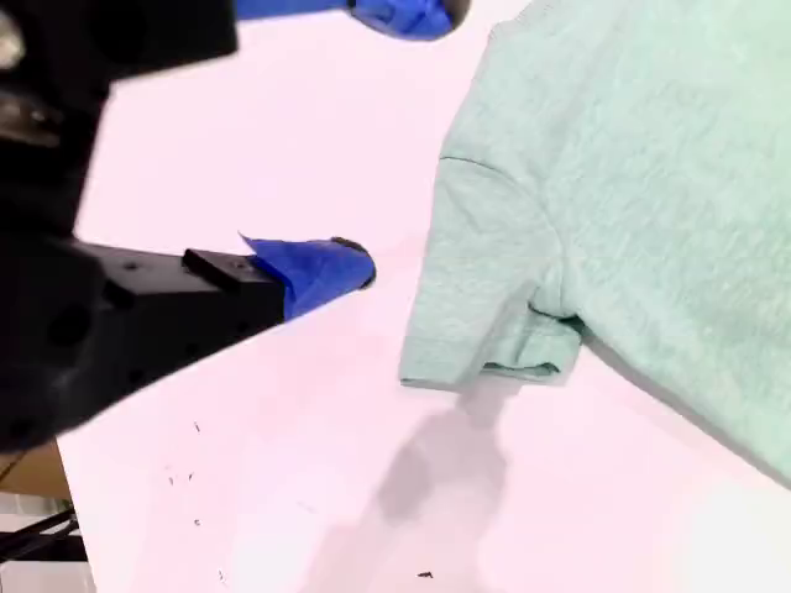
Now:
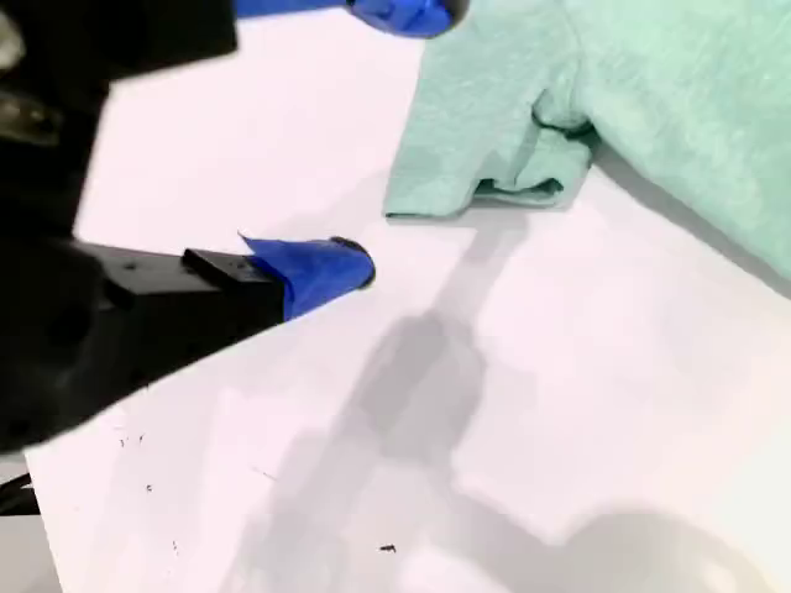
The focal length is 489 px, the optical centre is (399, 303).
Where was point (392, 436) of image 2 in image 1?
[427, 468]
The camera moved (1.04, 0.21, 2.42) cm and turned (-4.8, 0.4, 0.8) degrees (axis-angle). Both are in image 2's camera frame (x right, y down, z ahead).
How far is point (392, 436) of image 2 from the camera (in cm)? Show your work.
Match in image 1: (427, 468)
Lens distortion: small
Without the rotation = (427, 468) rotated by (4.8, -0.4, -0.8) degrees = (425, 423)
Disparity in x = 425 − 392 = 33 px
Pixels from centre = 425 − 399 = 26 px
Depth = (focal length × move right − pixels from centre × move ahead) ÷ disparity = (489 × 1.04 − 26 × 2.42) ÷ 33 = (508.56 − 62.92) ÷ 33 = 445.64 ÷ 33 = 13.5 cm
